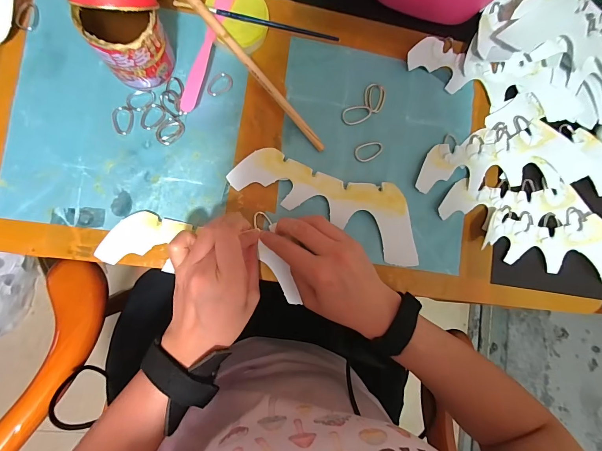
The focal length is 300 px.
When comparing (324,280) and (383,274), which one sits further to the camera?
(383,274)

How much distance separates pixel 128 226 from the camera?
303 millimetres

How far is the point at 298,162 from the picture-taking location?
338 millimetres

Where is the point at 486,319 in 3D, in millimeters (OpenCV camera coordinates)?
(692, 352, 1127)

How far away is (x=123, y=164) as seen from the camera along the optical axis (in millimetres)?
313

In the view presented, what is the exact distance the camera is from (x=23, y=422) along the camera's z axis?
32.7 cm

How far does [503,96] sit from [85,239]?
0.510 metres

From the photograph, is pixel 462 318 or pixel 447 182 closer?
pixel 447 182

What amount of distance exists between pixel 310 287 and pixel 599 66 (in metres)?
0.449

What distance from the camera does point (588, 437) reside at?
76.4 centimetres

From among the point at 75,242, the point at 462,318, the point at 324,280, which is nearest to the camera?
the point at 324,280

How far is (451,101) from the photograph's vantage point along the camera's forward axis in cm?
37.3

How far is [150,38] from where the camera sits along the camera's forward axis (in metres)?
0.260

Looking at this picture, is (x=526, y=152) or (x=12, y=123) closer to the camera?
(x=12, y=123)

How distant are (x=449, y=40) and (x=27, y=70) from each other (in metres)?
0.467

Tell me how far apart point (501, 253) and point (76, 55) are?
20.60 inches

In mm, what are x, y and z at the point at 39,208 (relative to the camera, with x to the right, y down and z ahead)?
(-260, -17, 301)

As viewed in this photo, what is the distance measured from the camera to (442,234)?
36.3 cm

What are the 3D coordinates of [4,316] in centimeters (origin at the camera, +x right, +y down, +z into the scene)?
(-87.1, 26.6, 88.9)

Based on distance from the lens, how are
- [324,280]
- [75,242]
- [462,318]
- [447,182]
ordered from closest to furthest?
[324,280] → [75,242] → [447,182] → [462,318]

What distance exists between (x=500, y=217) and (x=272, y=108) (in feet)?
0.994

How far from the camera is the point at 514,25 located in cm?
33.7

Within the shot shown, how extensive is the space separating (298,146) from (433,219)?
0.598ft
